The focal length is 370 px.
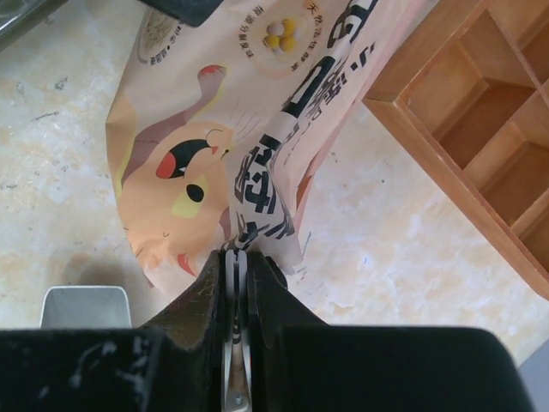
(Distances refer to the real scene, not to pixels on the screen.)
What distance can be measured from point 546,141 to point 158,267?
34.8 centimetres

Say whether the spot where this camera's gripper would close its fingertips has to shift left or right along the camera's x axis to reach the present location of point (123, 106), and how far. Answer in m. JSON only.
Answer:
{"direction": "left", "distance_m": 0.071}

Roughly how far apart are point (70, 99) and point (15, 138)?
0.151ft

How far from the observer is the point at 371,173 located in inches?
12.94

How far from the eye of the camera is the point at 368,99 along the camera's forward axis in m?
0.288

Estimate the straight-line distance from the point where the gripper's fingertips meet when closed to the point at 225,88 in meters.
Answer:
0.078

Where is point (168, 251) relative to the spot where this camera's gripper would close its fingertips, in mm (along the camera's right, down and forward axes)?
(-39, 0, 29)

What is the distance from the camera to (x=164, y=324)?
0.075 metres

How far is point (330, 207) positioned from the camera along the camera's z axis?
12.94 inches

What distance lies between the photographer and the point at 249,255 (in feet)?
0.435

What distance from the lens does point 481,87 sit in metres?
0.325

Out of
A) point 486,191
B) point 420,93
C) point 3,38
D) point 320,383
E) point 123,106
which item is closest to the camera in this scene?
point 320,383

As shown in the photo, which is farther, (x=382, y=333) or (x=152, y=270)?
(x=152, y=270)

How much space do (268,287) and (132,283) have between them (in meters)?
0.231

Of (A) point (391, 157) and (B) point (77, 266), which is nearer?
(B) point (77, 266)

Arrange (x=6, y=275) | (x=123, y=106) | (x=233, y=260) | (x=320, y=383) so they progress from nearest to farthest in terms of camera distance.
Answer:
(x=320, y=383) < (x=233, y=260) < (x=123, y=106) < (x=6, y=275)

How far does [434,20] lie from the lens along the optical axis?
278 millimetres

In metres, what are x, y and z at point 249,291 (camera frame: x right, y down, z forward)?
(-0.007, 0.024, 0.102)

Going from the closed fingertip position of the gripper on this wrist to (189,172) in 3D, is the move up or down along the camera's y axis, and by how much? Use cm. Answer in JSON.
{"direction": "up", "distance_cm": 3.7}

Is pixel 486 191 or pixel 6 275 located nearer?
pixel 6 275

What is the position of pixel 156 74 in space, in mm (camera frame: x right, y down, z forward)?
(-59, -66, 183)

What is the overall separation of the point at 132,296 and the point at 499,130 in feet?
1.049

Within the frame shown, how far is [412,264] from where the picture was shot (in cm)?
38.0

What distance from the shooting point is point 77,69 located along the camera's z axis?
0.235m

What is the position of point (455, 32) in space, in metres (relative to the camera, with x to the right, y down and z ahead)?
(0.119, -0.115, 0.251)

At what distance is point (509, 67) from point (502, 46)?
22mm
